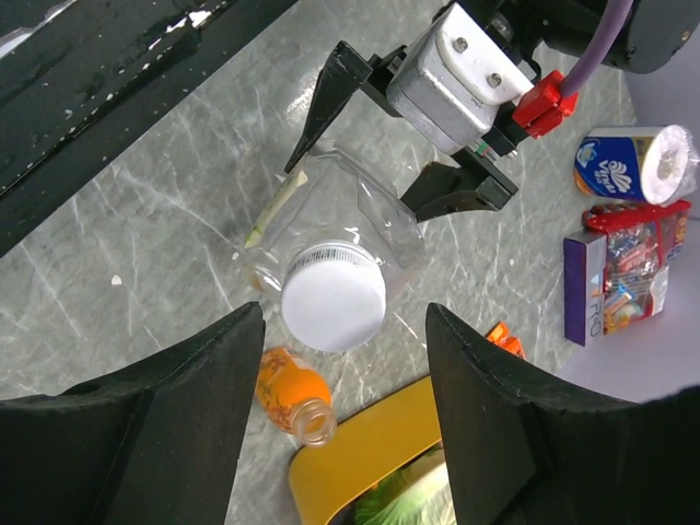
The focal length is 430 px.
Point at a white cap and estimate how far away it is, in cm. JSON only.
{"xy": [334, 290], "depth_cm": 15.7}
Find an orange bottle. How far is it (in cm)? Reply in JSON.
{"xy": [292, 393], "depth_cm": 40.2}
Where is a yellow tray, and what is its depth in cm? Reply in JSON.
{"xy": [397, 429], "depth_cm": 49.9}
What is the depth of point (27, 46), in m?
0.310
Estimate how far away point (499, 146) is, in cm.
18.5
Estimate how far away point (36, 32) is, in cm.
31.0
